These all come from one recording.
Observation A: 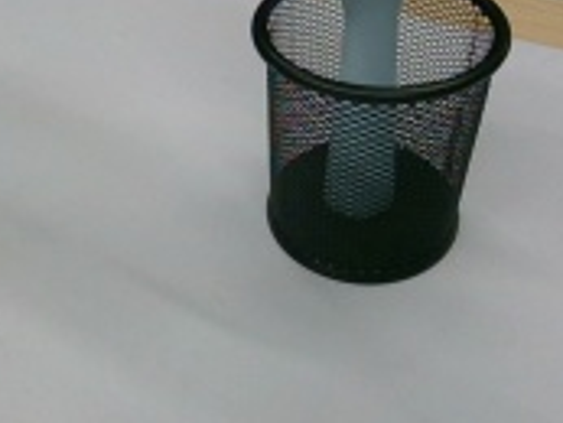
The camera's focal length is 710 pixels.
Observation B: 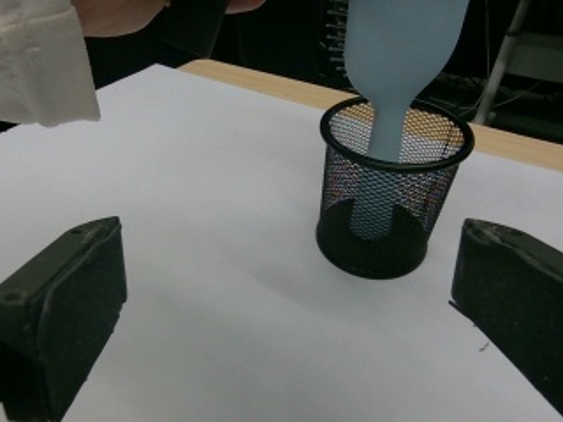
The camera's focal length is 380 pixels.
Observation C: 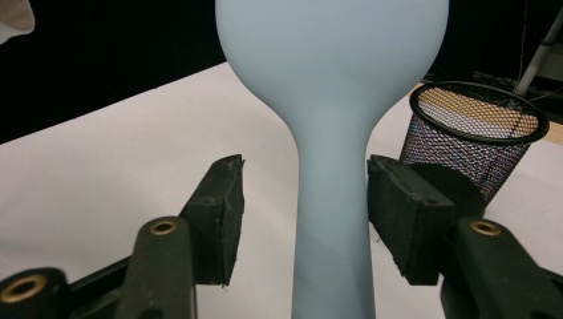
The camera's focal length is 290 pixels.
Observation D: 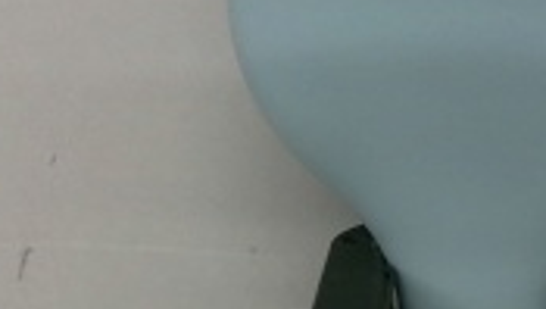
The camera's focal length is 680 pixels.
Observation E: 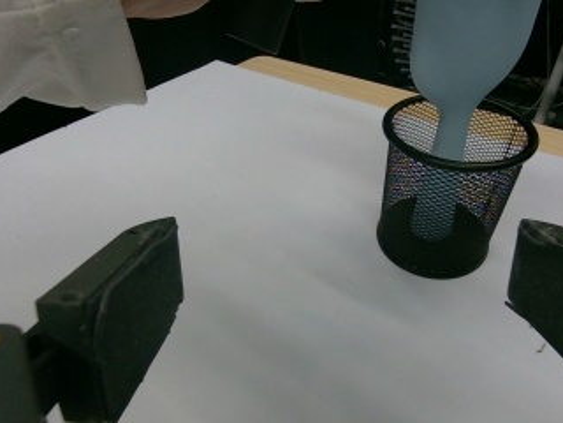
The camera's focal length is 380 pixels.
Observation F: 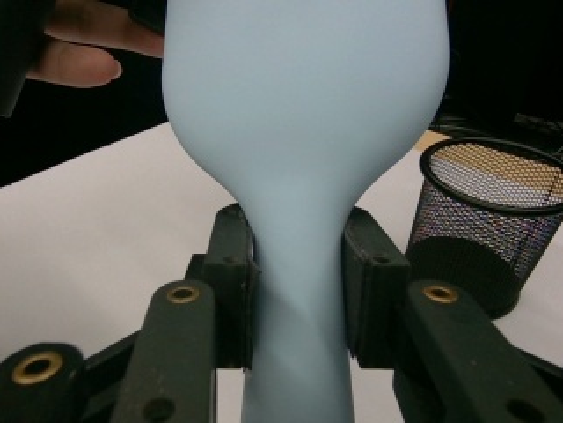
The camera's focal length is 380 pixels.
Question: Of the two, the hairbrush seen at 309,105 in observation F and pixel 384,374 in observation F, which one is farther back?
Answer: pixel 384,374 in observation F

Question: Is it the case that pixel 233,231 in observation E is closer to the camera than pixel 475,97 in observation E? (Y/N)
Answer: N

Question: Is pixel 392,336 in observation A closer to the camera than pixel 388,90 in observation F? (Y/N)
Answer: N

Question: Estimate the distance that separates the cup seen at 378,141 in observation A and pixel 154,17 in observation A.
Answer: 25.1 centimeters

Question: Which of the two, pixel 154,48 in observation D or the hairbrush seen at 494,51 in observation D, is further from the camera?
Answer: pixel 154,48 in observation D

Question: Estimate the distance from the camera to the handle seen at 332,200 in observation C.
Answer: 8.2 centimeters

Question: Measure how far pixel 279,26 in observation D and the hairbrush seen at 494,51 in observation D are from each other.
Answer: 2.3 centimeters

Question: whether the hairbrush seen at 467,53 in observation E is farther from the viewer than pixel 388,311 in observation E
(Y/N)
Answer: N

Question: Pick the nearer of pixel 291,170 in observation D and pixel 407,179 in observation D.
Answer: pixel 407,179 in observation D

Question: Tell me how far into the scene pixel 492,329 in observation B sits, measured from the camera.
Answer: 8.2 centimeters

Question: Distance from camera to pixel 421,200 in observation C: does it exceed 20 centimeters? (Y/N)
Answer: N

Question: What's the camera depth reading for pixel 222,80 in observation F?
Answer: 7.3 centimeters

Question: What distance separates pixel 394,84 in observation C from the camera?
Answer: 7.8 centimeters

